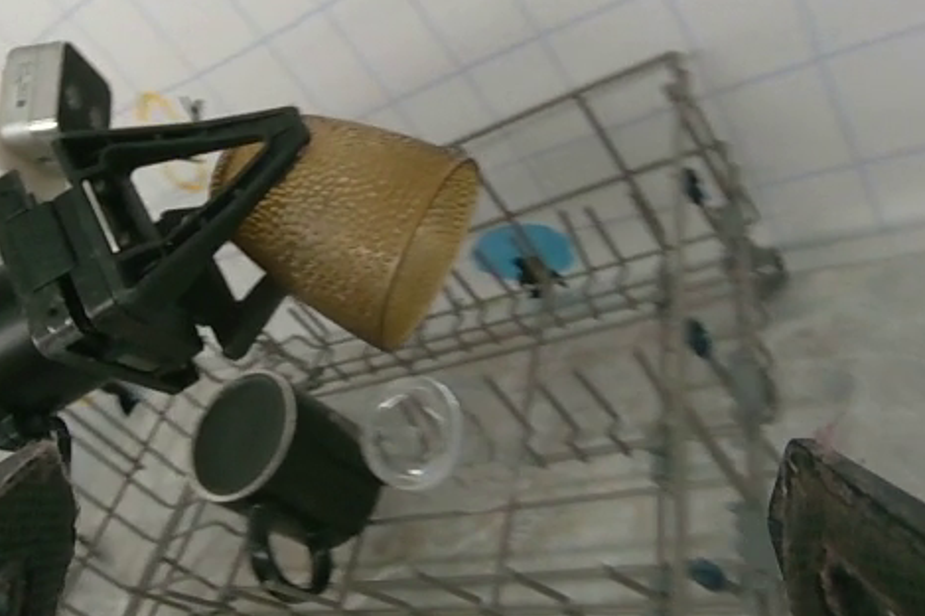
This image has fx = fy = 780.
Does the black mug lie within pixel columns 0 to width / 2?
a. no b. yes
b
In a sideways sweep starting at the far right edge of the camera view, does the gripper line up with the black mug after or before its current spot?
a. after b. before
a
